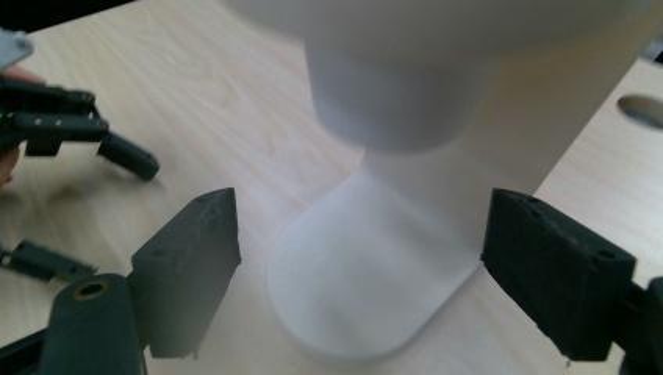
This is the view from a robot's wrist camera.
Seen from the camera, which is farther off, the point at [630, 121] or the point at [623, 303]? -> the point at [630, 121]
Seen from the camera, which is farther off, the point at [275, 122] or the point at [75, 125]? -> the point at [275, 122]
Seen from the camera, which is farther off, the point at [632, 291] or the point at [199, 172]? -> the point at [199, 172]
Guess how far the point at [286, 264] is from the lens. No need to be exact. Don't use digits. -> twenty-one centimetres
How far off is the point at [199, 172] from the point at [275, 122]? No need to be exact. Don't use digits. -> eight centimetres
